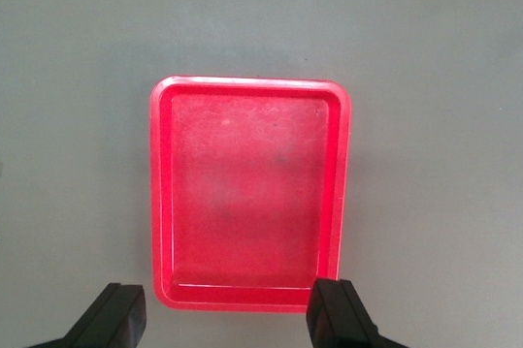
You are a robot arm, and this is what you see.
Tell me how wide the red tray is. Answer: 262 mm
